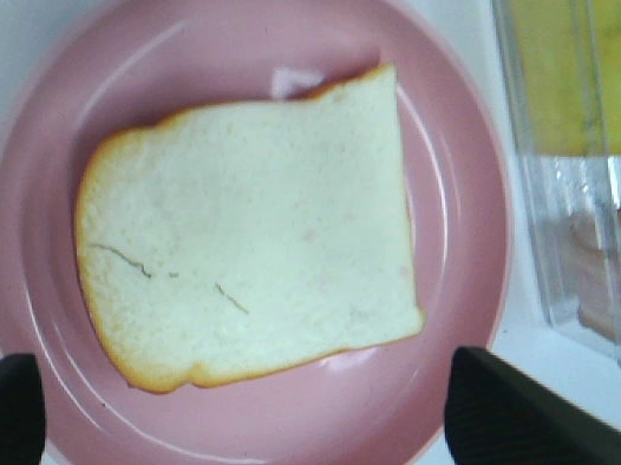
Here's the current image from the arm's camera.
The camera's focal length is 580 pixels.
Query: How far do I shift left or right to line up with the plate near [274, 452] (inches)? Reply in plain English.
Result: From here, 0.6 inches right.
